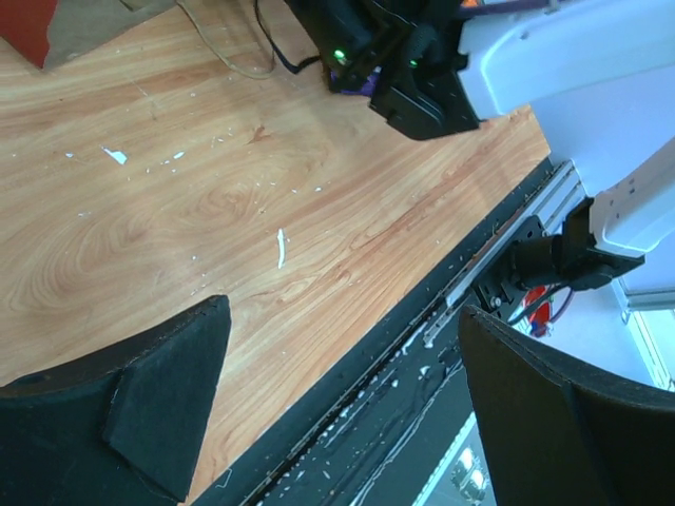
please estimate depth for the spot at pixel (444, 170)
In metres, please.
0.505 metres

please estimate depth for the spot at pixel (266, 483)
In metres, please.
0.310 metres

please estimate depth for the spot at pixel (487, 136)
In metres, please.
0.583 metres

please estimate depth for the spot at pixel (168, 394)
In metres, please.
0.099 metres

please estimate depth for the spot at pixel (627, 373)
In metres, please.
0.716 metres

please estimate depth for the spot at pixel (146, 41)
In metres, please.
0.309 metres

